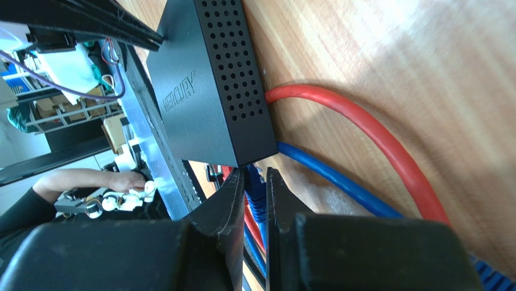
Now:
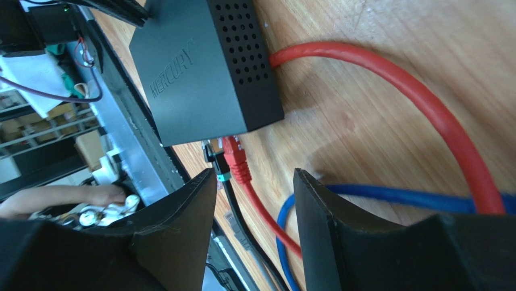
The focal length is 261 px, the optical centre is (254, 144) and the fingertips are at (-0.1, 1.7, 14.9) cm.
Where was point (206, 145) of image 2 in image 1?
[208, 165]
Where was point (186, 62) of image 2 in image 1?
[189, 89]
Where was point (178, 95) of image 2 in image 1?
[184, 116]
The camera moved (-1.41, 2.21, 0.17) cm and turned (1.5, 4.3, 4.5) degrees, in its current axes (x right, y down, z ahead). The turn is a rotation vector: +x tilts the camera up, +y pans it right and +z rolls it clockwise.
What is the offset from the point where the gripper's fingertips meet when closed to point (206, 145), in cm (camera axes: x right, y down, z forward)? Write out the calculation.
Same point in image 1: (208, 165)
Lens distortion: small
Without the rotation = (208, 165) rotated by (-1.5, -4.3, -4.5) degrees = (189, 177)
Parallax in y = 177 - 145 = 32 px
Pixels from centre = 177 - 144 = 33 px
Depth = (focal length · move down - pixels from centre · move ahead) / parallax = (261 · 2.21 - 33 · 0.17) / 32 = (576.81 - 5.61) / 32 = 571.2 / 32 = 17.9 cm
Right of the camera = (x - centre x) · depth / focal length = (206 - 254) · 17.9 / 261 = -3.3 cm
Down from the camera = (y - centre y) · depth / focal length = (145 - 144) · 17.9 / 261 = 0.1 cm
Offset = (right, down, depth) - fingertips = (-3.3, 0.1, 17.9) - (-0.1, 1.7, 14.9) = (-3.2, -1.6, 3.0) cm
If I closed now, would that point be between the fingertips? no
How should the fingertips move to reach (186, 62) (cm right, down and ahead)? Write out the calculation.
Same point in image 1: (189, 89)
Lens distortion: small
Without the rotation = (189, 89) rotated by (-1.5, -4.3, -4.5) degrees = (164, 101)
Parallax in y = 101 - 62 = 39 px
Pixels from centre = 101 - 144 = -43 px
Depth = (focal length · move down - pixels from centre · move ahead) / parallax = (261 · 2.21 - (-43) · 0.17) / 39 = (576.81 - (-7.31)) / 39 = 584.12 / 39 = 15.0 cm
Right of the camera = (x - centre x) · depth / focal length = (186 - 254) · 15.0 / 261 = -3.9 cm
Down from the camera = (y - centre y) · depth / focal length = (62 - 144) · 15.0 / 261 = -4.7 cm
Offset = (right, down, depth) - fingertips = (-3.9, -4.7, 15.0) - (-0.1, 1.7, 14.9) = (-3.8, -6.4, 0.1) cm
If I closed now, would that point be between the fingertips? no
